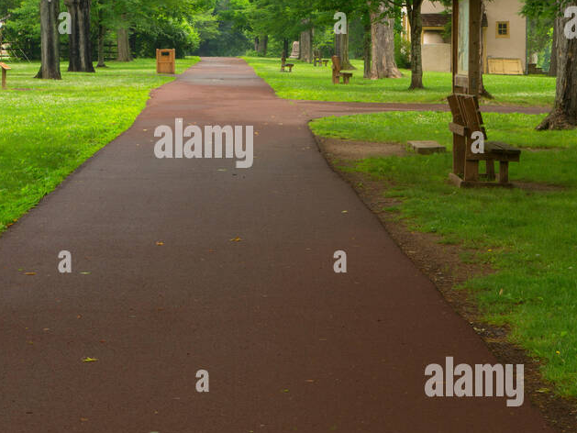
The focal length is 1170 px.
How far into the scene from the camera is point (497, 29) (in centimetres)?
6270

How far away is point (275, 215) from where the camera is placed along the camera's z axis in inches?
480

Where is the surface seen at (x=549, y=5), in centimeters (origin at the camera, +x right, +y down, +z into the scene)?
(390, -315, 1772)

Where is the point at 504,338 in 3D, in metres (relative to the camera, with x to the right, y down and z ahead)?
(1.33, 0.75, 7.36)

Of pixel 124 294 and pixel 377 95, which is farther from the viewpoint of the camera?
pixel 377 95

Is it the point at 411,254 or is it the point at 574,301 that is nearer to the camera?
the point at 574,301

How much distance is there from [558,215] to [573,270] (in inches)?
111

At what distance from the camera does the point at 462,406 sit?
598cm

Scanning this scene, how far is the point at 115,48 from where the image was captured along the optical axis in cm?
7889

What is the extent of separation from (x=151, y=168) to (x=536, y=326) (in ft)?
30.7

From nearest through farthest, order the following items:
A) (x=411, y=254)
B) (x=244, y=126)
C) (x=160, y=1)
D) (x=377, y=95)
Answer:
(x=411, y=254) < (x=244, y=126) < (x=377, y=95) < (x=160, y=1)

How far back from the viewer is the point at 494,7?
2452 inches

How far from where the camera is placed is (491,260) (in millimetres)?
9824

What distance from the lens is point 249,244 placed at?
10.5 metres

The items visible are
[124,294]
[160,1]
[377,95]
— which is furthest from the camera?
[160,1]

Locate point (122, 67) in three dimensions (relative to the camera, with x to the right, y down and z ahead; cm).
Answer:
(-957, -860, 6678)

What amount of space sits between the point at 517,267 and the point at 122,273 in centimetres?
314

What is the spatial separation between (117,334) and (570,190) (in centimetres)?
821

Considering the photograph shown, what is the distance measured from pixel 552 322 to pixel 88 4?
49.6 m

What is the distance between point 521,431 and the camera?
5.61 metres

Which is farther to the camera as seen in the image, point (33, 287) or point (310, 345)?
point (33, 287)

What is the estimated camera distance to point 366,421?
5.67 metres

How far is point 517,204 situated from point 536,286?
4393 mm
